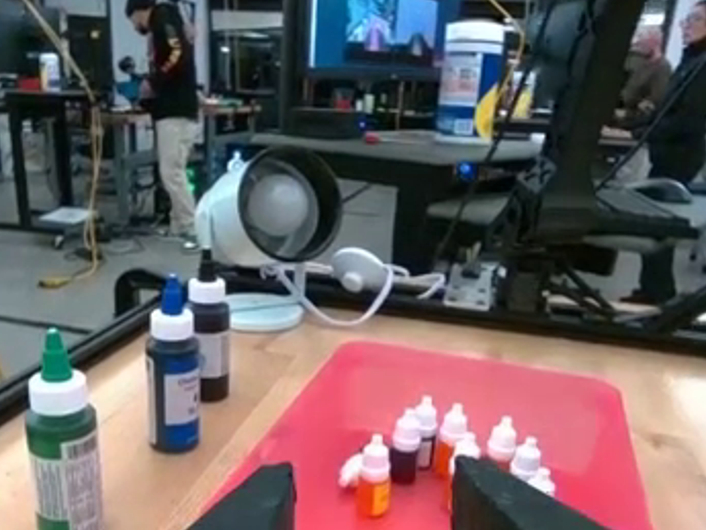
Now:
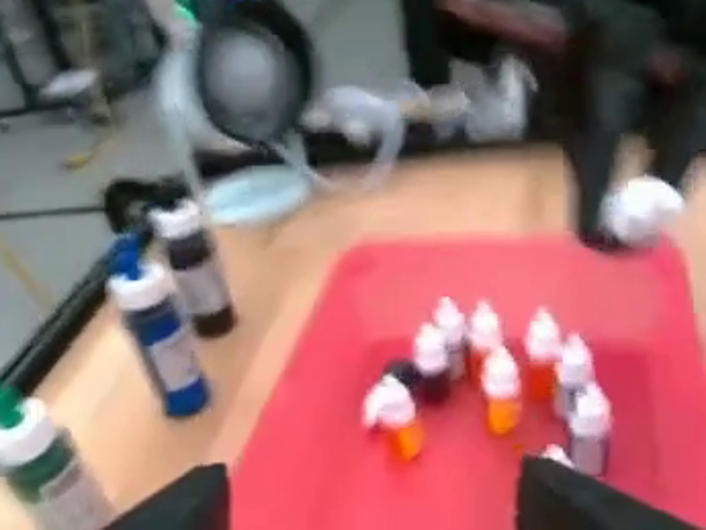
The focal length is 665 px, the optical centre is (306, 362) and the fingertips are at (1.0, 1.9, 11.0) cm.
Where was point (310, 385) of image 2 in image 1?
[294, 446]
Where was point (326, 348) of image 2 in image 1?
[313, 420]
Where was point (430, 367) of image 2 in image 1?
[406, 443]
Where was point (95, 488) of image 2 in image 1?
[101, 468]
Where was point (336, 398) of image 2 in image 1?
[317, 460]
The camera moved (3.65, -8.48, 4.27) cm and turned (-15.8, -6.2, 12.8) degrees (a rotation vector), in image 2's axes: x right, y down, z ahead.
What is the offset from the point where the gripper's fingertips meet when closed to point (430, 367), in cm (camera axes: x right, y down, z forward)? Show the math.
In image 1: (406, 443)
Lens distortion: small
Corrected for the turn = (406, 443) rotated by (15.8, 6.2, -12.8) degrees = (477, 226)
Parallax in y = 226 - 367 = -141 px
Pixels from centre = 226 - 362 = -136 px
Depth = (focal length · move down - pixels from centre · move ahead) / parallax = (665 · (-8.48) - (-136) · 4.27) / (-141) = (-5639.2 - (-580.72)) / (-141) = -5058.48 / (-141) = 35.9 cm
Right of the camera = (x - centre x) · depth / focal length = (430 - 306) · 35.9 / 665 = 6.7 cm
Down from the camera = (y - centre y) · depth / focal length = (367 - 362) · 35.9 / 665 = 0.3 cm
From the fingertips = (right, down, depth) - fingertips = (6.7, 0.3, 35.9) - (1.0, 1.9, 11.0) = (5.7, -1.6, 24.9) cm
Between the fingers? no
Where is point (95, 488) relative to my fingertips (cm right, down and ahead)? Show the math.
In image 1: (101, 468)
Lens distortion: small
Corrected for the turn = (101, 468) rotated by (15.8, 6.2, -12.8) degrees = (187, 318)
Parallax in y = 318 - 488 = -170 px
Pixels from centre = 318 - 362 = -44 px
Depth = (focal length · move down - pixels from centre · move ahead) / parallax = (665 · (-8.48) - (-44) · 4.27) / (-170) = (-5639.2 - (-187.88)) / (-170) = -5451.32 / (-170) = 32.1 cm
Right of the camera = (x - centre x) · depth / focal length = (95 - 306) · 32.1 / 665 = -10.2 cm
Down from the camera = (y - centre y) · depth / focal length = (488 - 362) · 32.1 / 665 = 6.1 cm
From the fingertips = (right, down, depth) - fingertips = (-10.2, 6.1, 32.1) - (1.0, 1.9, 11.0) = (-11.2, 4.2, 21.1) cm
Between the fingers? no
